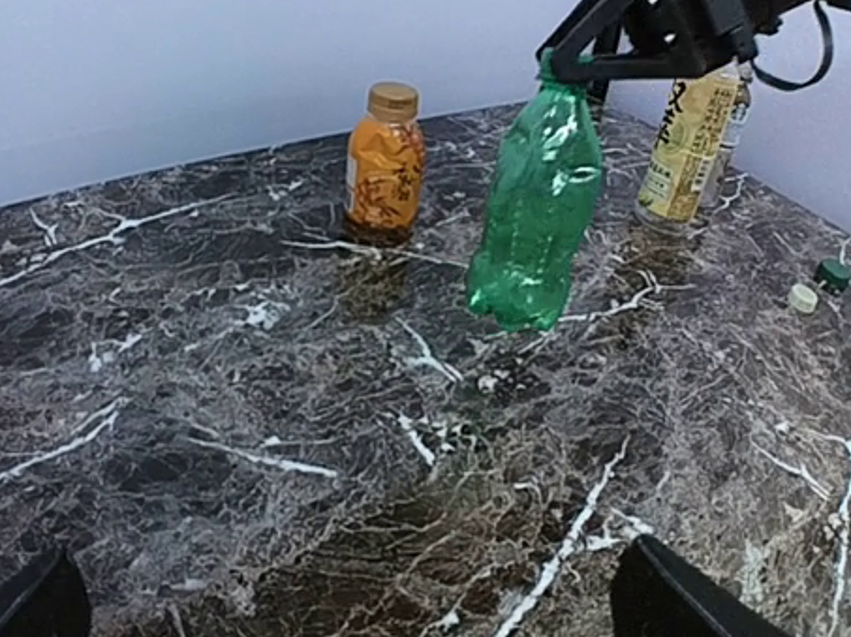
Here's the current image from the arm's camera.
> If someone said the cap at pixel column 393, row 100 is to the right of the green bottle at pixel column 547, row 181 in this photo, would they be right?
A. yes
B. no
B. no
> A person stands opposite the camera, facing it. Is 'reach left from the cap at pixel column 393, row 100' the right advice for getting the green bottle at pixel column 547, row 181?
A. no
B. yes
B. yes
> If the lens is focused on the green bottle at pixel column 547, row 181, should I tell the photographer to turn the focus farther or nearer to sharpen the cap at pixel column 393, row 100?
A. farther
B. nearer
A. farther
